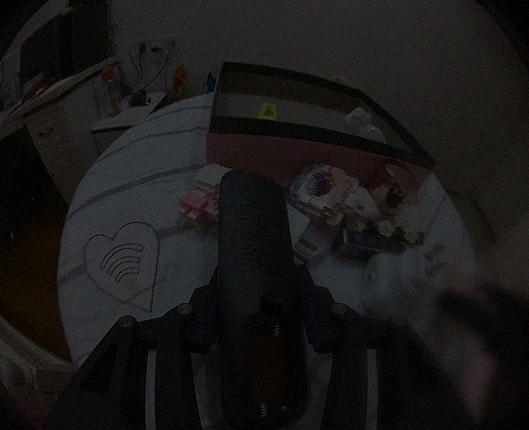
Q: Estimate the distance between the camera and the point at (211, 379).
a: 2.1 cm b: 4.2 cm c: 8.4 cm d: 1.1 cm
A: c: 8.4 cm
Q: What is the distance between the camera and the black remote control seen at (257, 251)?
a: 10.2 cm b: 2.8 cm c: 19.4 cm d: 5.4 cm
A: a: 10.2 cm
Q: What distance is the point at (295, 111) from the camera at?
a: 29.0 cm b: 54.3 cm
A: a: 29.0 cm
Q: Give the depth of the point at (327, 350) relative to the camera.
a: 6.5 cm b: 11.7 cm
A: a: 6.5 cm
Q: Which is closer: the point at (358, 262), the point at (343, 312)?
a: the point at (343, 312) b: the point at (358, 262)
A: a: the point at (343, 312)
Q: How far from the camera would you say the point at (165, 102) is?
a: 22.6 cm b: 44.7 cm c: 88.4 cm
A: c: 88.4 cm
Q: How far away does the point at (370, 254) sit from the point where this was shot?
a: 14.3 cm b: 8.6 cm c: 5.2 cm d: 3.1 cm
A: a: 14.3 cm
